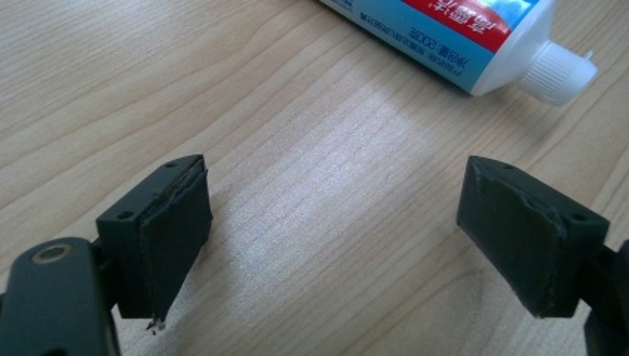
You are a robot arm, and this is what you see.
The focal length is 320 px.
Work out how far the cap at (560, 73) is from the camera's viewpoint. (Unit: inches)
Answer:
4.1 inches
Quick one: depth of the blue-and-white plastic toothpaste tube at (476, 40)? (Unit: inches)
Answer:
4.2 inches
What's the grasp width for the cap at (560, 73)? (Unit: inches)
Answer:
0.7 inches
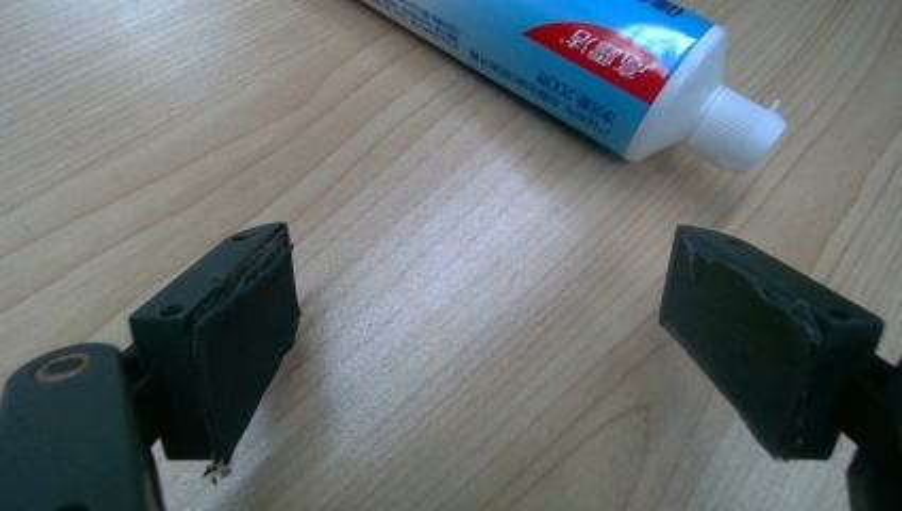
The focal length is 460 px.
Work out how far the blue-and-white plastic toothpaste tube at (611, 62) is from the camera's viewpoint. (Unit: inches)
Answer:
4.4 inches
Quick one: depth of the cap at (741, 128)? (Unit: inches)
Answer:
4.4 inches
